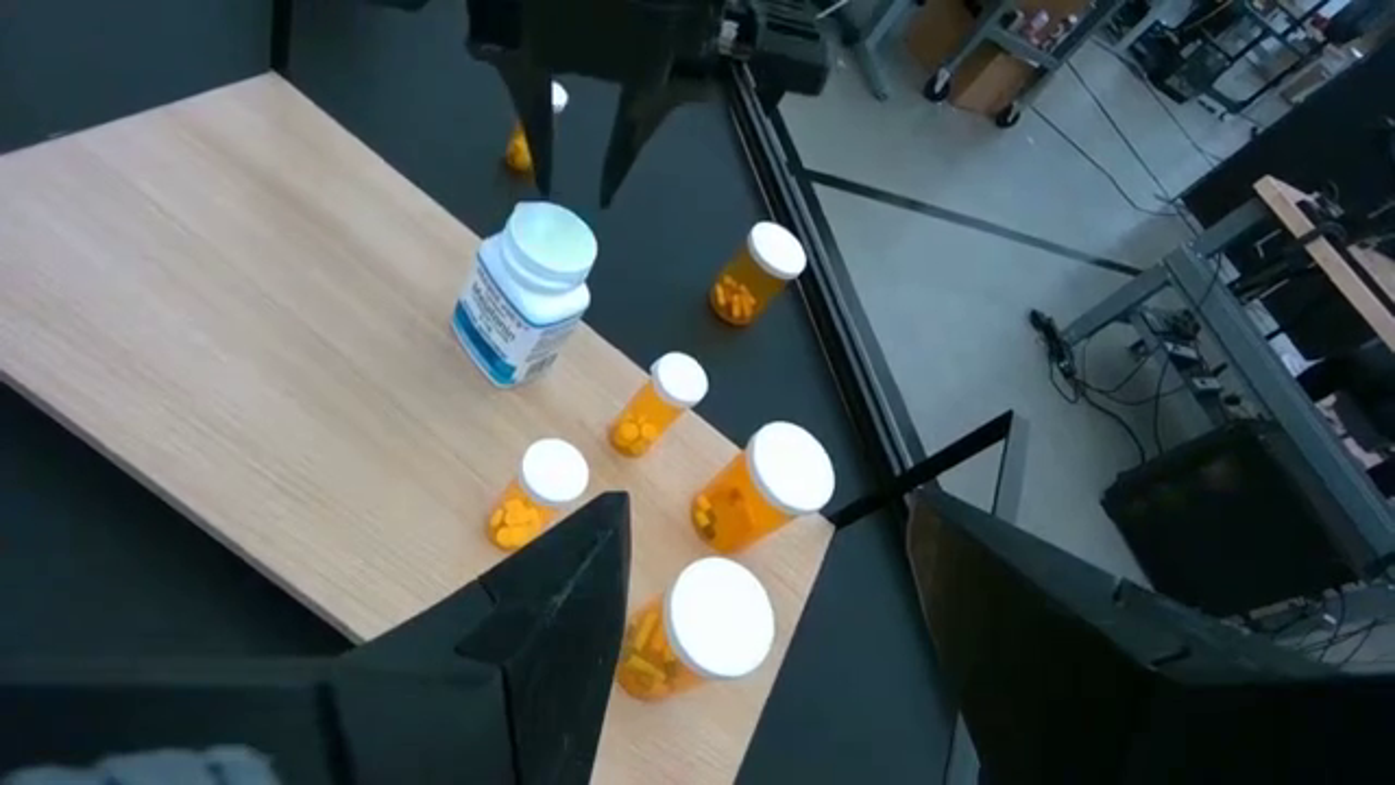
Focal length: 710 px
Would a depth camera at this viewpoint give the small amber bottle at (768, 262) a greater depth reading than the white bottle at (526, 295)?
Yes.
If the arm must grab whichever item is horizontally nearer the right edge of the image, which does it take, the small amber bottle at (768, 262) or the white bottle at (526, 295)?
The small amber bottle.
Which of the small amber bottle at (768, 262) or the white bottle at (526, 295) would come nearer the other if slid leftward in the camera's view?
The small amber bottle.
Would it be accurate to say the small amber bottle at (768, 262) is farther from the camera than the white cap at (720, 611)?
Yes.
